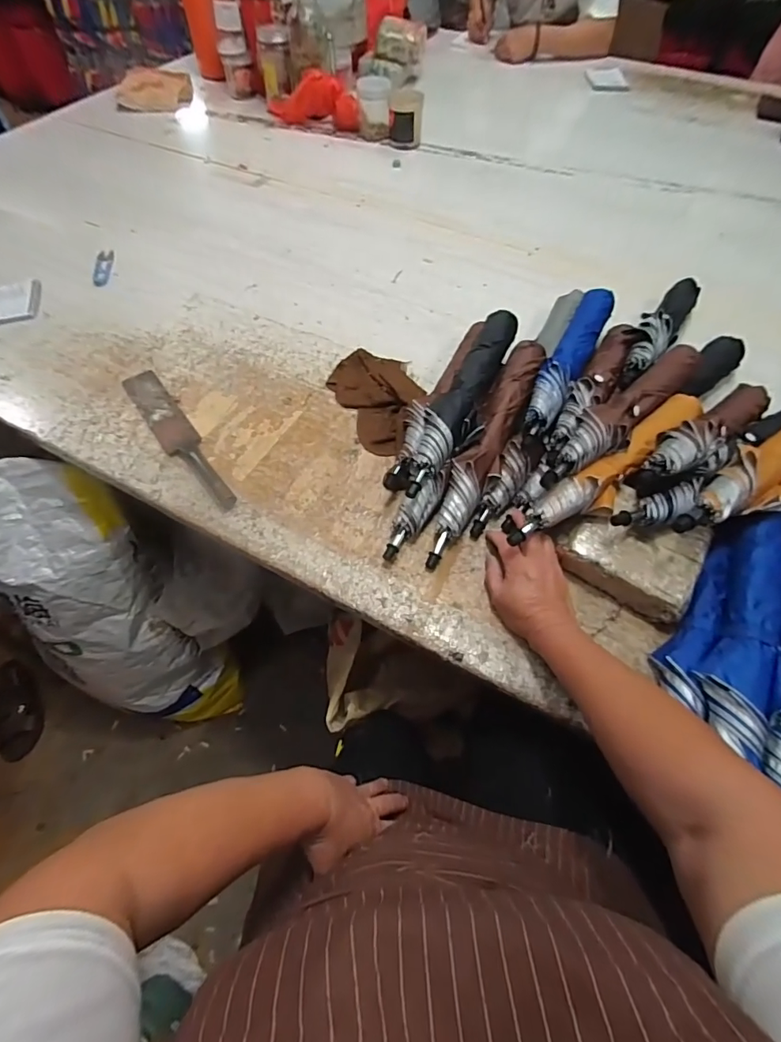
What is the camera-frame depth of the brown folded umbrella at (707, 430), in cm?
56.1
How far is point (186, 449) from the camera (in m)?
0.627
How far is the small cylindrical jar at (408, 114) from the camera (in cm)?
108.7
